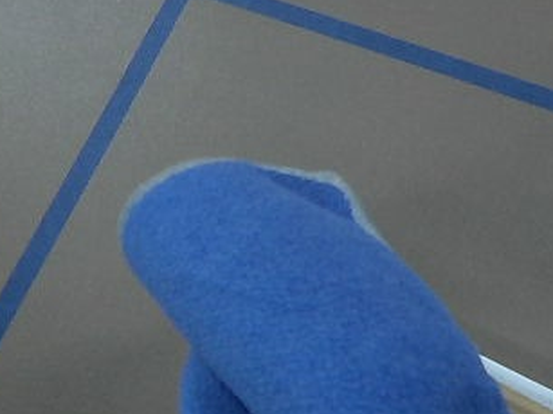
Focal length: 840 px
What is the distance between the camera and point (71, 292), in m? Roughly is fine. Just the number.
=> 0.36
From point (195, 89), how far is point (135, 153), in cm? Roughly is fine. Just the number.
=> 4
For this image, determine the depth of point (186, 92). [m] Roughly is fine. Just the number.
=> 0.38
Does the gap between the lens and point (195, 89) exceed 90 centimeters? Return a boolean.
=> false
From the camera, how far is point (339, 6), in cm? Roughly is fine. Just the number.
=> 38
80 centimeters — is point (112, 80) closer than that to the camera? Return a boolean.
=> true
